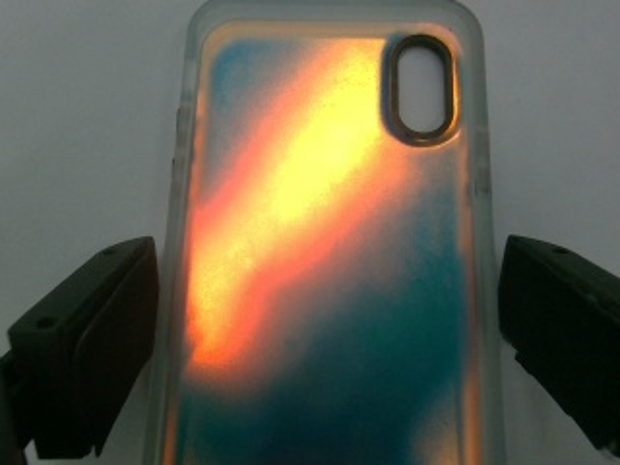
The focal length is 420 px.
Prompt: does the camera sit more than 4 centimetres from the case seen at x=332, y=241
Response: yes

Prompt: What's the distance to the spot at x=438, y=388 from the camera position, in cm? Round it. Number only.
Response: 9

